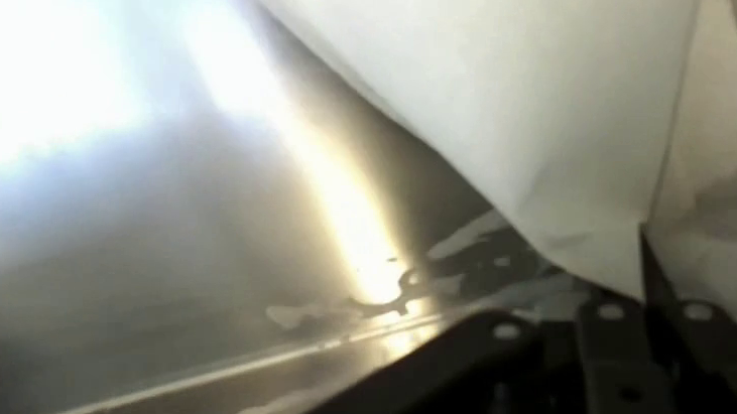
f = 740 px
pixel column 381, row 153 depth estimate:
156mm.
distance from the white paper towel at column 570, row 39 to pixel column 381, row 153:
49mm.
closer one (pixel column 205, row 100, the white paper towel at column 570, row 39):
The white paper towel at column 570, row 39.
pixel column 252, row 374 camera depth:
198mm.
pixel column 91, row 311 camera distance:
180mm.
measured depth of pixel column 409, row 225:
169mm.
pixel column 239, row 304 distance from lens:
182mm.
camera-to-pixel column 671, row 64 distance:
126mm.
